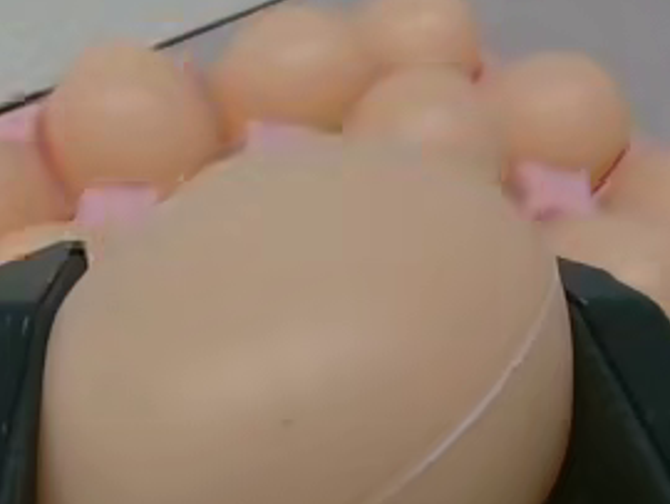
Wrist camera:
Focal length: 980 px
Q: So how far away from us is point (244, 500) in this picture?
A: ~6.6 centimetres
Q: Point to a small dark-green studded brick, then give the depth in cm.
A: not visible
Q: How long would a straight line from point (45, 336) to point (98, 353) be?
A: ~0.8 centimetres
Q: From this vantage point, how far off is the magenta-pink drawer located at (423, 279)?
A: magenta-pink drawer not found
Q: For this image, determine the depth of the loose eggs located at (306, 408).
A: ~6.8 centimetres
